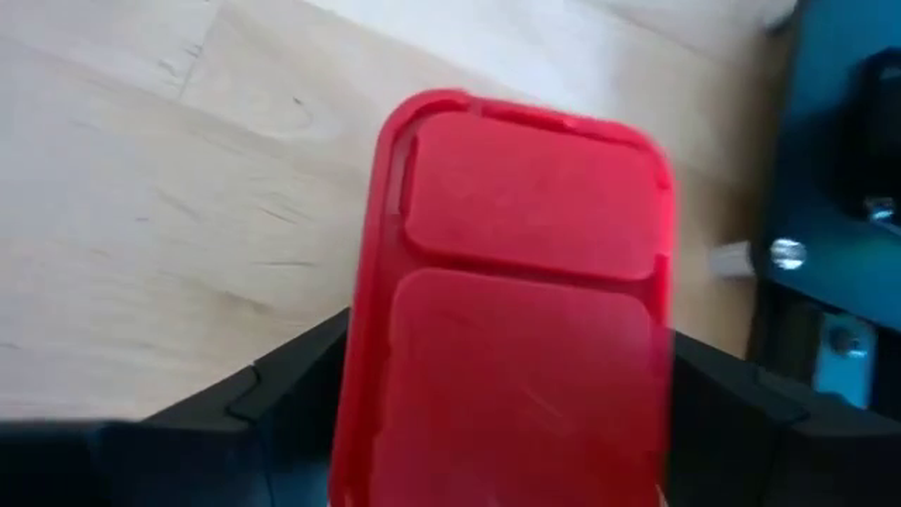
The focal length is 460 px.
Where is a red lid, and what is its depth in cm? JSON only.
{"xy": [501, 413], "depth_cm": 6.6}
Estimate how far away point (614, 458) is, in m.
0.068
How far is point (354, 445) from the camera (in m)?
0.064
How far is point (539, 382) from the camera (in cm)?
6.7
